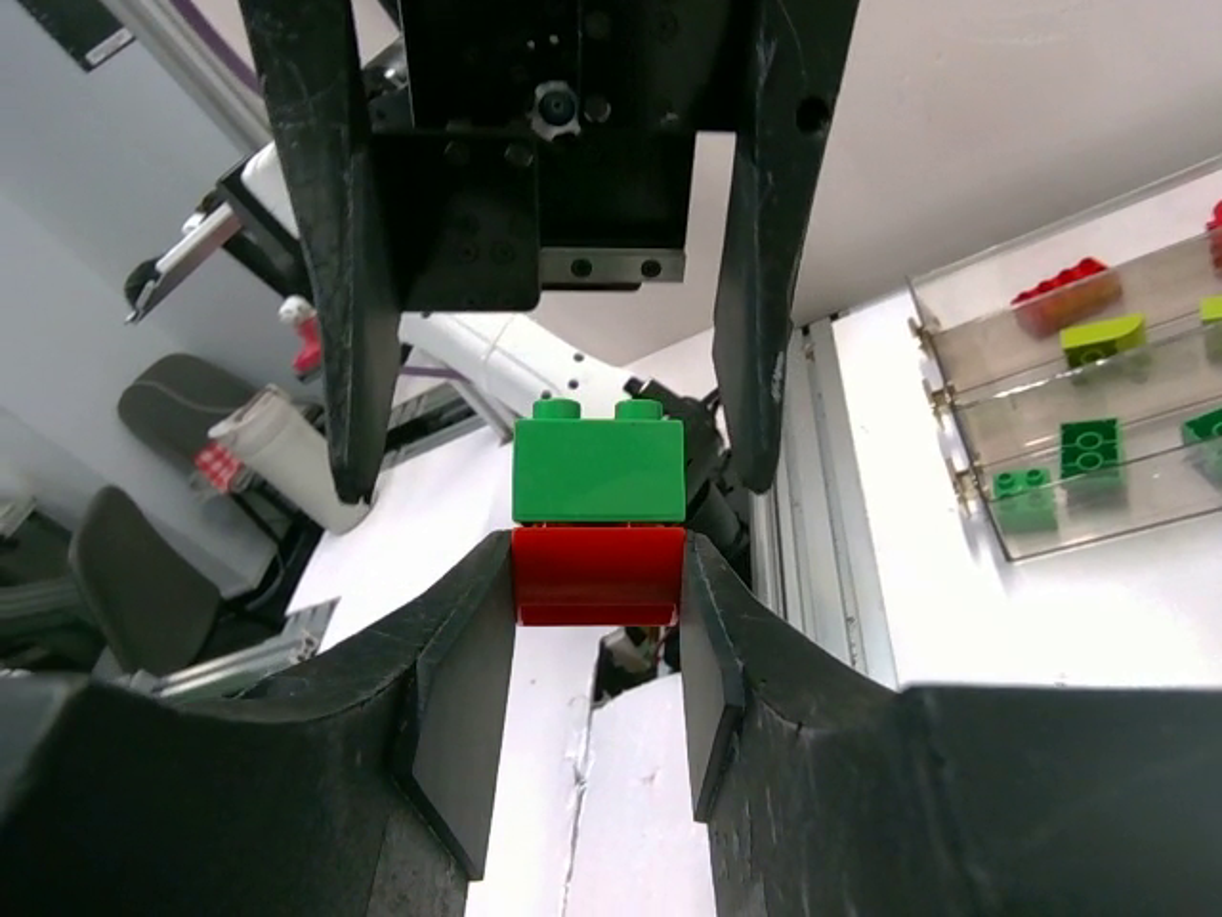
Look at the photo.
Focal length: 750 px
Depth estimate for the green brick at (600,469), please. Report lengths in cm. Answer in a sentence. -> The estimated depth of the green brick at (600,469) from the camera is 13.8 centimeters.
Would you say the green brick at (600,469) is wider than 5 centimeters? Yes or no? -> No
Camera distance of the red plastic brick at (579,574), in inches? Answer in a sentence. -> From the lens, the red plastic brick at (579,574) is about 5.4 inches away.
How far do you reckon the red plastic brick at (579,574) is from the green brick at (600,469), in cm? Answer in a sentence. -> The red plastic brick at (579,574) and the green brick at (600,469) are 1.9 centimeters apart.
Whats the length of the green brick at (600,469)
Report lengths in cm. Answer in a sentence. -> The overall length of the green brick at (600,469) works out to 3.1 centimeters.
